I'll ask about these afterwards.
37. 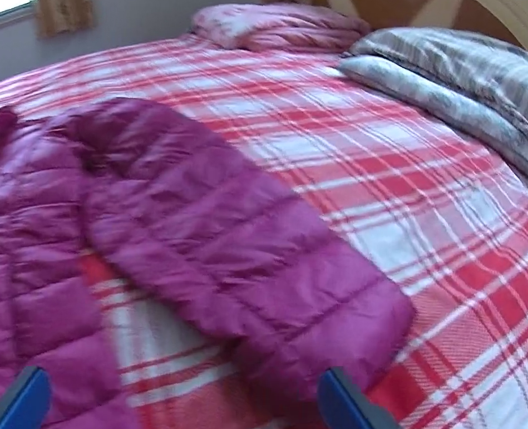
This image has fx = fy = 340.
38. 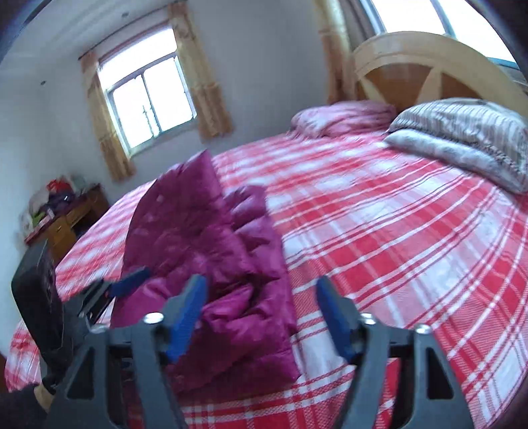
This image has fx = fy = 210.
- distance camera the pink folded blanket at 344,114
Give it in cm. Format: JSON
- {"answer_cm": 89.2}
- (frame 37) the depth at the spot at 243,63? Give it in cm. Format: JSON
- {"answer_cm": 77.4}
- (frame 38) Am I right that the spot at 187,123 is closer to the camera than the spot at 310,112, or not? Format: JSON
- {"answer": false}
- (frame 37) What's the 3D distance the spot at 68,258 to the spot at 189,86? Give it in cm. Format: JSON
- {"answer_cm": 48.4}
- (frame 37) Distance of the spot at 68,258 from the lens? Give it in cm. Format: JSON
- {"answer_cm": 20.6}
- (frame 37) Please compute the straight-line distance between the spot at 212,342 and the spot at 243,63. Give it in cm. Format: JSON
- {"answer_cm": 73.5}
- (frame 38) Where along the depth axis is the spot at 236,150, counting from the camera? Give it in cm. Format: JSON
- {"answer_cm": 128.7}
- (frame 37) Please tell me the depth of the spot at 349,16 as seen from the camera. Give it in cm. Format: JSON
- {"answer_cm": 107.7}
